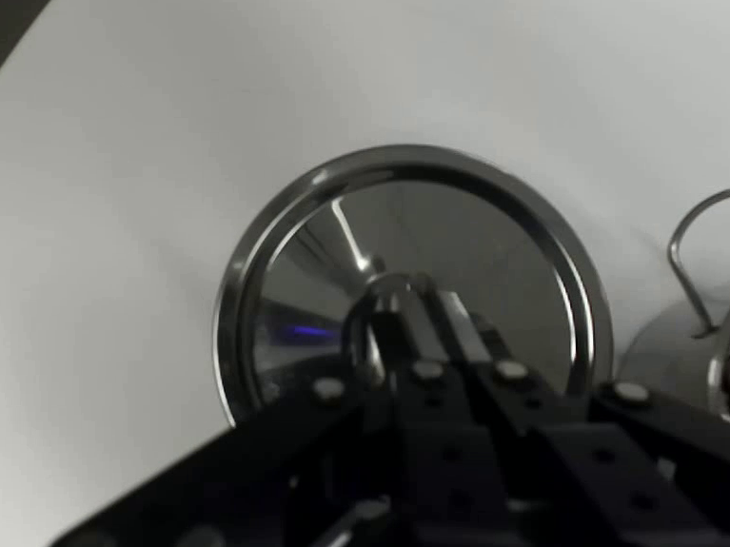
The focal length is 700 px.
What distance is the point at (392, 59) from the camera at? 26.5 cm, roughly.
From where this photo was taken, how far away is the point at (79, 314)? It's about 24.0 cm away.
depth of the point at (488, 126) Around 26.0 cm.
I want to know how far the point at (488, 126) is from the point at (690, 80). It comes to 7.5 cm.
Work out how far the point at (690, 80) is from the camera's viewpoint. Its depth is about 26.7 cm.
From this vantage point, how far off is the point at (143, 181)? Roughly 25.1 cm from the viewpoint.
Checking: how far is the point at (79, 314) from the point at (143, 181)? Roughly 5.4 cm in a straight line.
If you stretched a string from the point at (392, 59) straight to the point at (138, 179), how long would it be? ~10.6 cm
